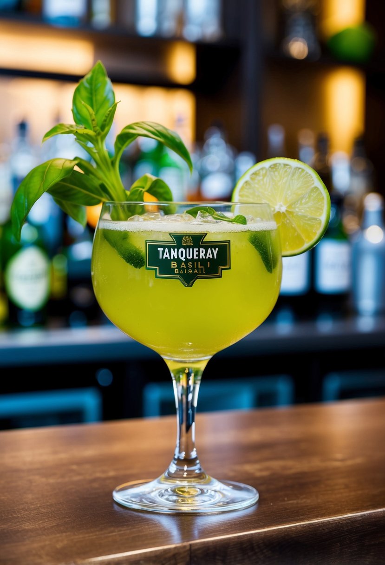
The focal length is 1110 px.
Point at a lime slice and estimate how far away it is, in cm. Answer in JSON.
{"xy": [289, 200], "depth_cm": 72.5}
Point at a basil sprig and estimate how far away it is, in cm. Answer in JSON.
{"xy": [102, 166], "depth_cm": 68.5}
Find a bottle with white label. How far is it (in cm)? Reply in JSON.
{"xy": [333, 265], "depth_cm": 137.7}
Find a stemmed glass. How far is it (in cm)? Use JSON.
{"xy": [186, 315], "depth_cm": 67.0}
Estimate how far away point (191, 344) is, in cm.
68.0
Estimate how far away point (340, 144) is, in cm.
163.6
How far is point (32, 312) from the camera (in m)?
1.27
